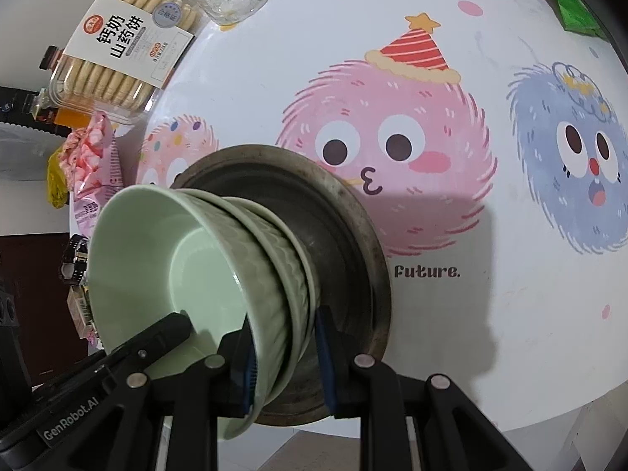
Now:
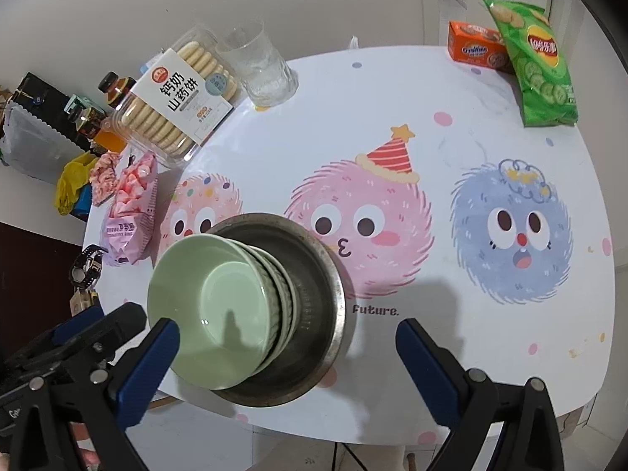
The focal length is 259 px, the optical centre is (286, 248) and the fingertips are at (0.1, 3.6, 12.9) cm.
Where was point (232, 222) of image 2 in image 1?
[198, 168]
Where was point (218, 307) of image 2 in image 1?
[195, 297]
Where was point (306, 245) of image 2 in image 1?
[311, 183]
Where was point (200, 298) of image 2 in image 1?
[168, 285]
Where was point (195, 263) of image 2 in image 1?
[146, 233]
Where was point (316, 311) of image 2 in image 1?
[341, 281]
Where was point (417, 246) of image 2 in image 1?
[475, 171]
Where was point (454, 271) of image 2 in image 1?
[527, 208]
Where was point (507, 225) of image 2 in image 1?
[577, 146]
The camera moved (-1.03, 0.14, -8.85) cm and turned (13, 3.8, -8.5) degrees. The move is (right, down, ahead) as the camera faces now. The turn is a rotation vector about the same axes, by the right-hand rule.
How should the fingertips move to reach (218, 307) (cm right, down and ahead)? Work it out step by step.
Same point in image 1: (195, 297)
Lens distortion: small
Without the rotation = (195, 297) rotated by (-13, -3.8, 8.5) degrees = (157, 347)
Parallax in x = 157 - 218 = -61 px
Pixels from centre = 157 - 286 = -129 px
Depth = (focal length · move right - pixels from centre · move ahead) / parallax = (259 · (-1.03) - (-129) · (-8.85)) / (-61) = (-266.77 - 1141.65) / (-61) = -1408.42 / (-61) = 23.1 cm
Right of the camera ≈ -6.3 cm
Down from the camera ≈ 5.6 cm
From the fingertips = (right, down, depth) - fingertips = (-6.3, 5.6, 23.1) - (0.1, 3.6, 12.9) = (-6.4, 2.0, 10.2) cm
Between the fingers? no
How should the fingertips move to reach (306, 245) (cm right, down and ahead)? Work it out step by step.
Same point in image 1: (311, 183)
Lens distortion: small
Without the rotation = (311, 183) rotated by (-13, -3.8, 8.5) degrees = (298, 246)
Parallax in x = 298 - 306 = -8 px, too small to triangulate
Estimated depth ≈ 22.1 cm
Right of the camera = (x - centre x) · depth / focal length = (306 - 286) · 22.1 / 259 = 1.7 cm
Down from the camera = (y - centre y) · depth / focal length = (245 - 248) · 22.1 / 259 = -0.3 cm
From the fingertips = (right, down, depth) - fingertips = (1.7, -0.3, 22.1) - (0.1, 3.6, 12.9) = (1.6, -3.9, 9.2) cm
Between the fingers? no
